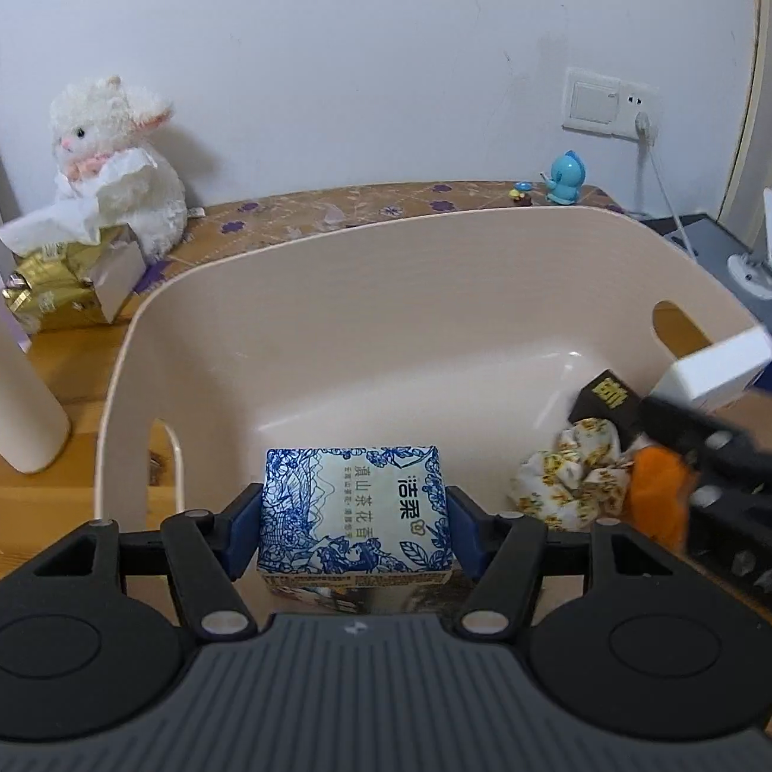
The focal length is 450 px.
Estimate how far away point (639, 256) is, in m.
0.226
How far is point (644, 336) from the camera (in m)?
0.242
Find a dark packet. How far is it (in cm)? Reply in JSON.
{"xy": [608, 398], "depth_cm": 23.9}
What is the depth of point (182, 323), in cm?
21.0
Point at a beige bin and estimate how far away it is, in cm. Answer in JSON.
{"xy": [415, 297], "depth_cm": 25.2}
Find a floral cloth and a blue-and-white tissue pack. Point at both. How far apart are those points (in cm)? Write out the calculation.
Floral cloth: at (569, 475), depth: about 21.8 cm
Blue-and-white tissue pack: at (356, 517), depth: about 13.4 cm
Difference in the image plane: about 11.6 cm
Depth difference = 21.8 - 13.4 = 8.4 cm
Straight-line distance = sqrt(difference in the image plane^2 + depth difference^2) = sqrt(11.6^2 + 8.4^2) = 14.3 cm
